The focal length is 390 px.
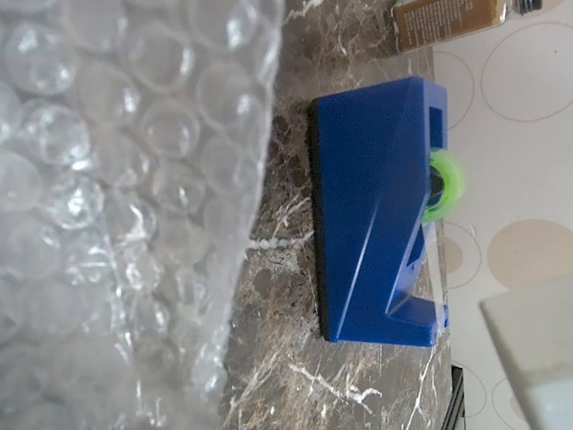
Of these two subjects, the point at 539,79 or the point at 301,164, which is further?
the point at 539,79

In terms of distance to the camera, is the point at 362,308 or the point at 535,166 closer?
the point at 362,308

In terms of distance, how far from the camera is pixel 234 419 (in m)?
0.194

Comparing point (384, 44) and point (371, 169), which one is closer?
point (371, 169)

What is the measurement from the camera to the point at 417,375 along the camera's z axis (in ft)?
1.573

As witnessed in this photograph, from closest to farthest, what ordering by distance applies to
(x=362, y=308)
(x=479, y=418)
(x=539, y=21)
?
(x=362, y=308), (x=539, y=21), (x=479, y=418)

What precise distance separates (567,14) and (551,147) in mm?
140

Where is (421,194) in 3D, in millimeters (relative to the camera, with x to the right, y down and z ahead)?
(72, -10, 240)

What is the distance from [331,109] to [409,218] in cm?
7.6

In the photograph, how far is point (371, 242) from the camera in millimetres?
251

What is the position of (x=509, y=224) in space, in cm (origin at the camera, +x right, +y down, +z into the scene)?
(29.6, 1.4, 61.4)

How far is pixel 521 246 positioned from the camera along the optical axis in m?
0.617

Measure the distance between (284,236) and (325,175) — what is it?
4.7 centimetres

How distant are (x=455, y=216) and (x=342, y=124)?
44.3cm

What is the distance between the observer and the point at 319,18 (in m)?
0.279

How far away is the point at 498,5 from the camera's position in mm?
366

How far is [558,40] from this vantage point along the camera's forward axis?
1.767 ft

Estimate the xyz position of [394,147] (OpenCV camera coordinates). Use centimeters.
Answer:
(5.7, -3.4, 24.0)

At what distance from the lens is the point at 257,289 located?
8.41 inches

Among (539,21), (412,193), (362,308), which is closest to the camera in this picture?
(412,193)

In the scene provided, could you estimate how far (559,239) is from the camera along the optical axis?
595 mm

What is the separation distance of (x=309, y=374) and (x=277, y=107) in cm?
16.0

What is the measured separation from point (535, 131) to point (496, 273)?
0.191 m
